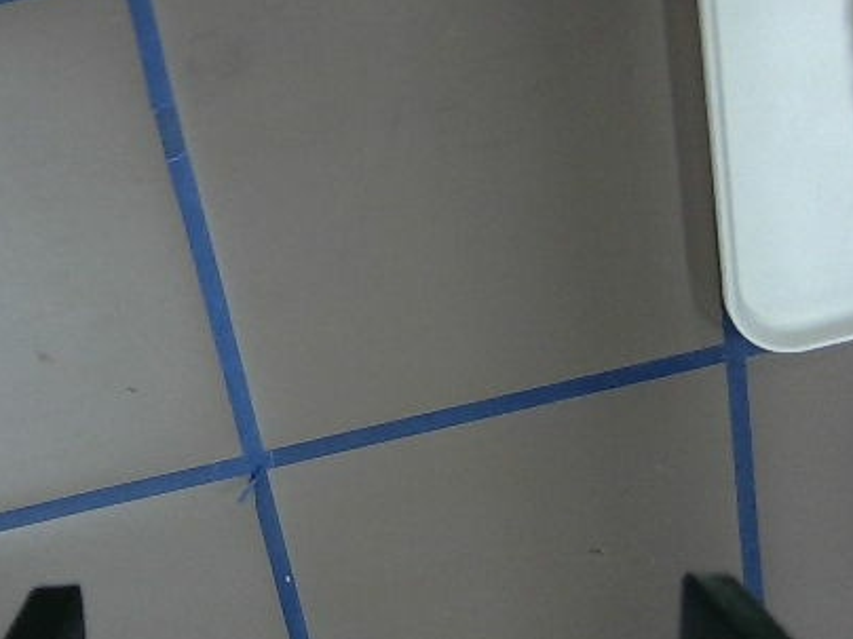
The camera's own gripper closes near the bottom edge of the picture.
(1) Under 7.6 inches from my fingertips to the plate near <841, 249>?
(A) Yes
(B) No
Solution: (B)
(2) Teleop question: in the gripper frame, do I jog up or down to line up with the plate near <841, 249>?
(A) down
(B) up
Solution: (B)
